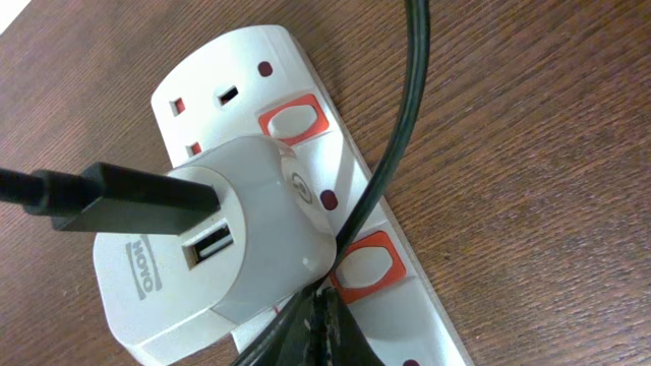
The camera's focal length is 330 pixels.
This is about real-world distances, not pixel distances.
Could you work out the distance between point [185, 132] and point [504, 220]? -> around 0.123 m
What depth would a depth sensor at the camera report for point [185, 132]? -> around 0.133 m
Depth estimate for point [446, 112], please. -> around 0.120 m
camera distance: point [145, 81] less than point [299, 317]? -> no
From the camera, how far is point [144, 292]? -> around 0.085 m
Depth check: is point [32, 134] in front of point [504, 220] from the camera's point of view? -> no
